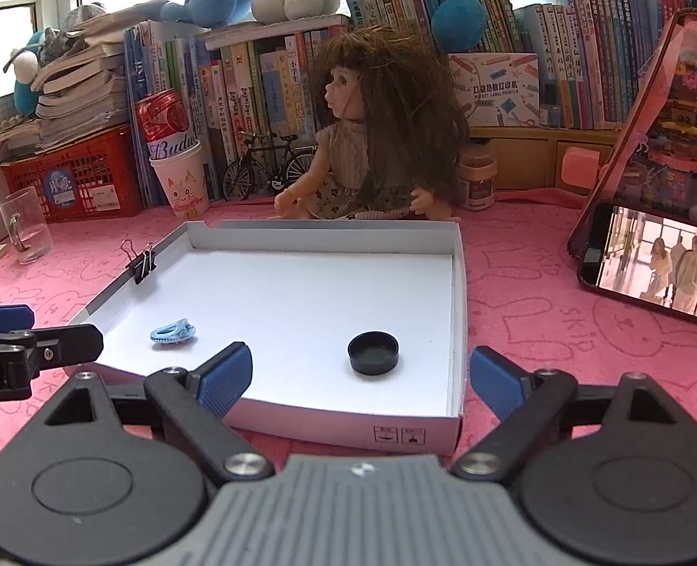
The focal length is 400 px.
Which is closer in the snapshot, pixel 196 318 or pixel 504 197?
pixel 196 318

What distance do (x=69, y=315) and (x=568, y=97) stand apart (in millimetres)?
647

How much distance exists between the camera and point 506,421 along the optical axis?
0.231ft

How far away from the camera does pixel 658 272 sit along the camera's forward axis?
26.2cm

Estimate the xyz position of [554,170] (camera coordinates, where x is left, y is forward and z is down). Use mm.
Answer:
(-270, 464, -144)

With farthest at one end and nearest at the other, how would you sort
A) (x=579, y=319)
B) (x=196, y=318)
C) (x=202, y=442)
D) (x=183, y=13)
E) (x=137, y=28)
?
(x=183, y=13)
(x=137, y=28)
(x=196, y=318)
(x=579, y=319)
(x=202, y=442)

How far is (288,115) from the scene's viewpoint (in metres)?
0.543

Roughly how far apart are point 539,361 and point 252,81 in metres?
0.511

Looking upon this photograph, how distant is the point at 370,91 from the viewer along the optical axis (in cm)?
36.7

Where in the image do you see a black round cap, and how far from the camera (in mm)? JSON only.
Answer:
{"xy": [373, 352], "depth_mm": 268}

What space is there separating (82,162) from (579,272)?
0.731 meters

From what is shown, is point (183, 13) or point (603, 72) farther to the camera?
point (183, 13)

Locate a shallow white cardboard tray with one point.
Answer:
(457, 286)

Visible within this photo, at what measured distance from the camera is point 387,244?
0.388 metres

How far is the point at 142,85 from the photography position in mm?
494

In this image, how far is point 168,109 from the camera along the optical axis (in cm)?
45.6

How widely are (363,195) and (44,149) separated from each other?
0.587 metres

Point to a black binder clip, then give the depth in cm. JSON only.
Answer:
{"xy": [140, 263], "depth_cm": 35.6}

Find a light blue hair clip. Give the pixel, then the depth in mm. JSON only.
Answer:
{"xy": [173, 332], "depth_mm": 293}

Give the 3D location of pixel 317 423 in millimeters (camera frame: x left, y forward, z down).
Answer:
(17, 204, 74)

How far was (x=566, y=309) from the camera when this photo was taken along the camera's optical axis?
0.958ft
